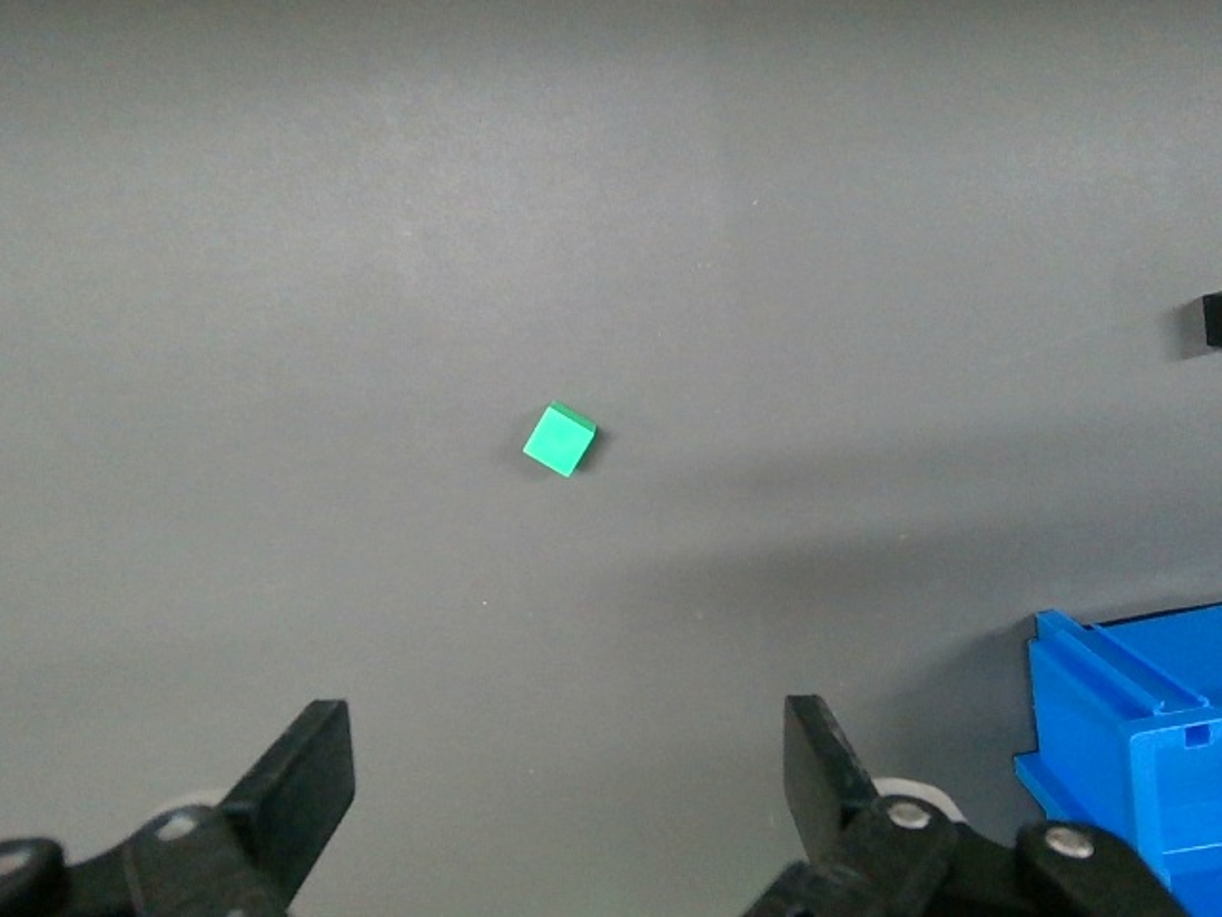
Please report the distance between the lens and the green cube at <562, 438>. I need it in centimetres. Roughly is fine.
Roughly 51 cm.
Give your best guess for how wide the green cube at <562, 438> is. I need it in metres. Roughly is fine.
Roughly 0.04 m.
